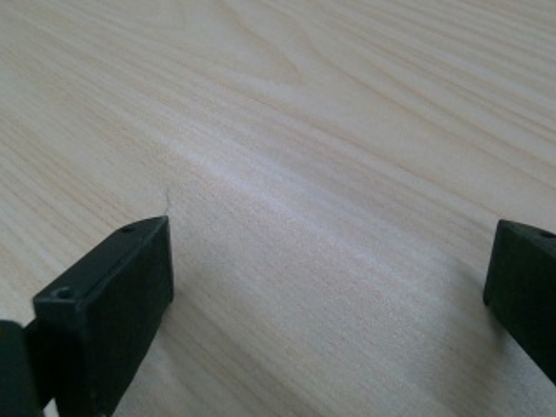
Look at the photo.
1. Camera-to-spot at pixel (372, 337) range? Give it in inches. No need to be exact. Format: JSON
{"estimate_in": 4}
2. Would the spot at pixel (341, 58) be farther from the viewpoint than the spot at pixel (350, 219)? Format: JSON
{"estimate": true}
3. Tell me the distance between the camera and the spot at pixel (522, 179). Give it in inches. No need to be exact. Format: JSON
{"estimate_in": 5}
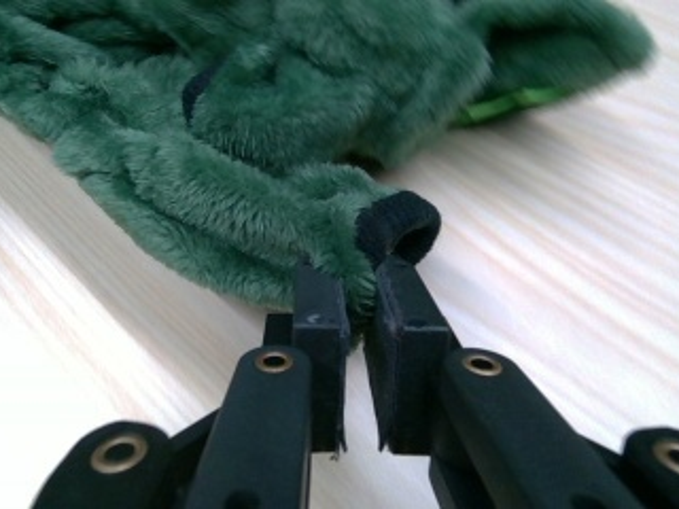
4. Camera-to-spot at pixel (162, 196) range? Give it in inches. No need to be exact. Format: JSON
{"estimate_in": 4}
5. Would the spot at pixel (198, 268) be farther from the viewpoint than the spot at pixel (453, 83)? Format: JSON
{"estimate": false}
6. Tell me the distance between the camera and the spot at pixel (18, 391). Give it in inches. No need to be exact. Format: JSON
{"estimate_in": 5}
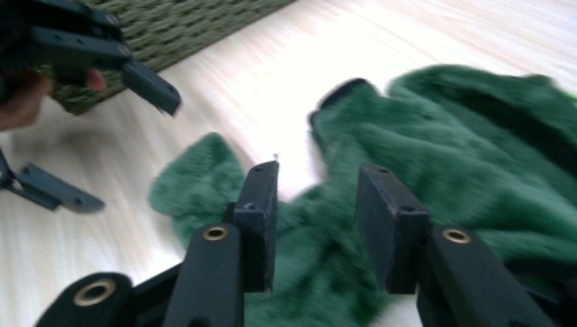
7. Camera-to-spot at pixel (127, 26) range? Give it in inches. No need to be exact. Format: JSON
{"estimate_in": 9}
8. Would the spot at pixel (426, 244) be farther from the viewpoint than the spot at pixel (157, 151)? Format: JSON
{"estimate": false}
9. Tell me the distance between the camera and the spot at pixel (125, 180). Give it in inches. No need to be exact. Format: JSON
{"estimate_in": 9}
